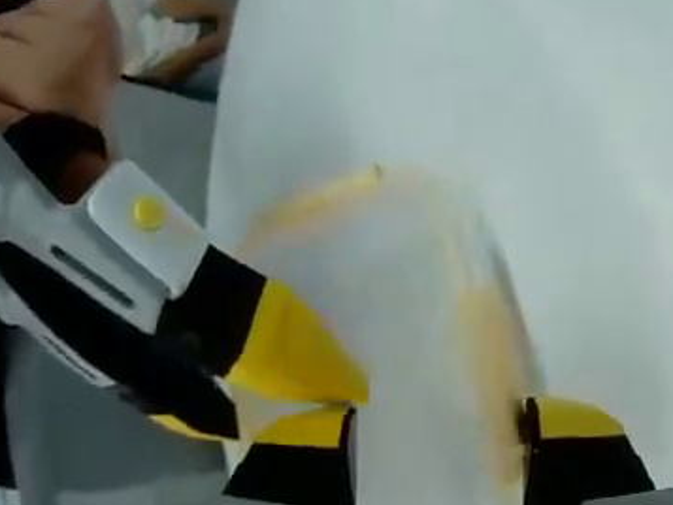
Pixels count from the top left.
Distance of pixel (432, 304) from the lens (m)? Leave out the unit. 0.205
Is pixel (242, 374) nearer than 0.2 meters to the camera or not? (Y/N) Y
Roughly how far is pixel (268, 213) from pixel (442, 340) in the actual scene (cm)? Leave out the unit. 16.5
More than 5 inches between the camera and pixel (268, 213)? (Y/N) Y
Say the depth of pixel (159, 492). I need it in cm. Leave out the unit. 25.2
